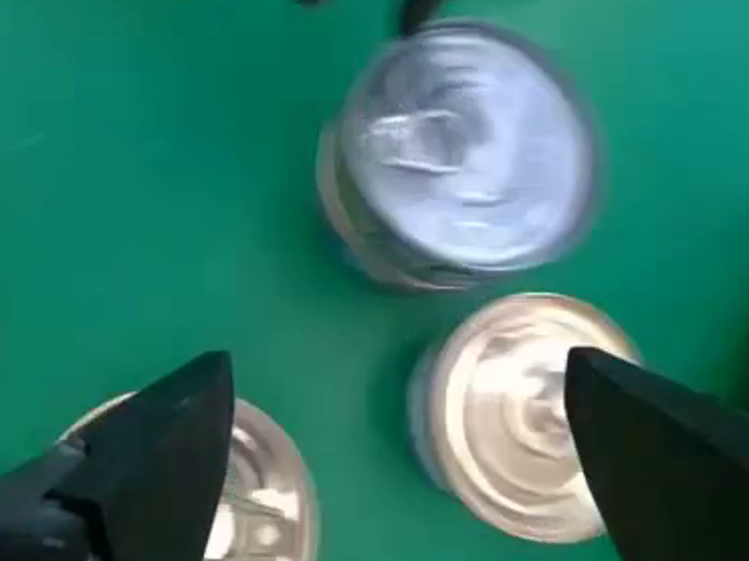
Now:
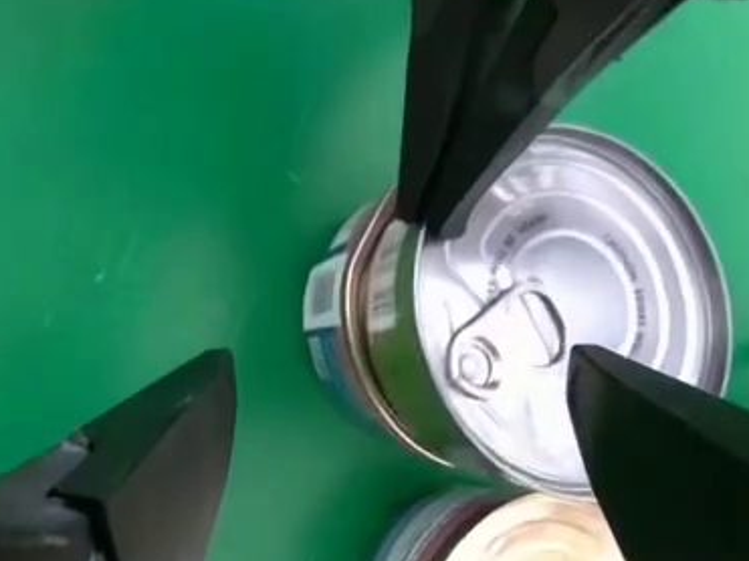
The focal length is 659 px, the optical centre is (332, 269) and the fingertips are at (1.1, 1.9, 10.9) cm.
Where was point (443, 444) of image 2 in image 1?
[431, 272]
